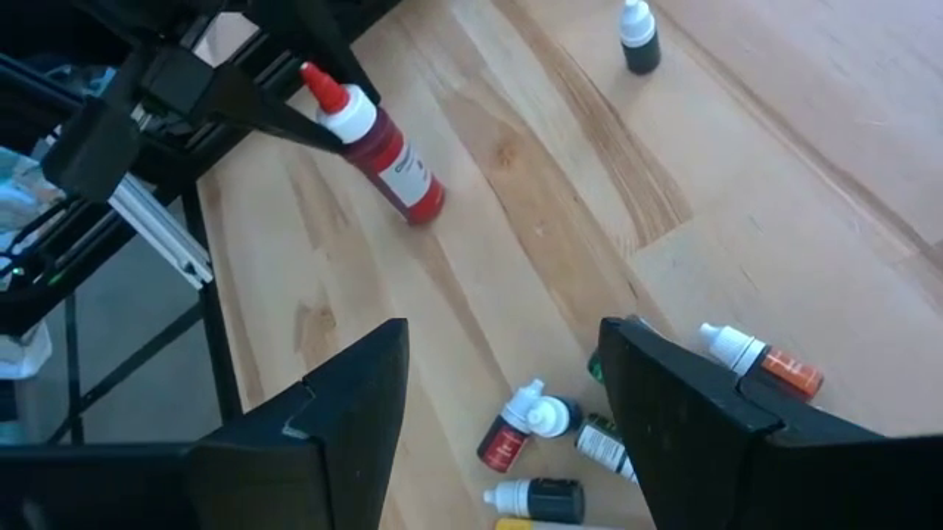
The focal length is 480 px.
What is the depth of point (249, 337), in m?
0.36
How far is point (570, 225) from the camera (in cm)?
26.8
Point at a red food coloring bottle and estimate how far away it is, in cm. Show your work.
Position in the image: (377, 152)
Edges: (348, 161), (390, 120)
Size in the image = sqrt((390 - 348)^2 + (161 - 120)^2) = 59 px
Actual size ≈ 3.0 cm
Distance from the camera = focal length * actual size / size in the image = 480 * 3.0 / 59 = 24.4 cm
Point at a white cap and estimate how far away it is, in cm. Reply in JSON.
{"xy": [731, 345], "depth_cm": 20.4}
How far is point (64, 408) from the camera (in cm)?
187.0
